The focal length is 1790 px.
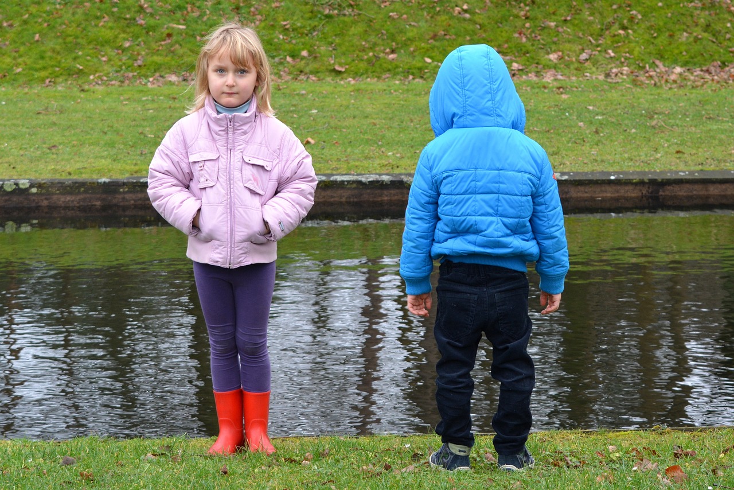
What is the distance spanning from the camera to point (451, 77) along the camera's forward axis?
7.16m

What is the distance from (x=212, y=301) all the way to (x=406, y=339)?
4.67 meters

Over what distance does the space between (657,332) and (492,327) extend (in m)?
5.64

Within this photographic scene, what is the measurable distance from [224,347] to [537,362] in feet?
12.2

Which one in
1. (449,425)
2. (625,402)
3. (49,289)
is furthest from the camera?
(49,289)

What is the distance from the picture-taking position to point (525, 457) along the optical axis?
24.1ft

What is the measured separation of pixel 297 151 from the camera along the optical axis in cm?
794

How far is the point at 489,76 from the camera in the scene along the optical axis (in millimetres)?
7145

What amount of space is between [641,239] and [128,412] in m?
9.76

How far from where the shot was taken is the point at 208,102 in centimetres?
784

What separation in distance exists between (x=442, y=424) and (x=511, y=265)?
709 mm

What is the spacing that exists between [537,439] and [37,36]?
105 ft

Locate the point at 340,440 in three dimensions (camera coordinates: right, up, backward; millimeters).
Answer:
(-122, -897, -8187)

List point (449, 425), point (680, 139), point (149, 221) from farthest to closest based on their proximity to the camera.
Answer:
point (680, 139) → point (149, 221) → point (449, 425)

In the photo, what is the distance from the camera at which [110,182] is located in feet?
73.2

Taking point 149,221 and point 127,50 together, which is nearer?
point 149,221

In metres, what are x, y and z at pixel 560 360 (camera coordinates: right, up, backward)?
(1.23, -0.73, -11.39)

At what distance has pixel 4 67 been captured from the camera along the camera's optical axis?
121ft

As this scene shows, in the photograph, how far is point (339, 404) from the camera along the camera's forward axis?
9.99m

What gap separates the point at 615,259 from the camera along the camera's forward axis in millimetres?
16984

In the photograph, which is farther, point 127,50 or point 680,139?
point 127,50

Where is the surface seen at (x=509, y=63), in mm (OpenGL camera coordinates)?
(2967, 3767, -37219)

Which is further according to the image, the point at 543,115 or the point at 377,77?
the point at 377,77
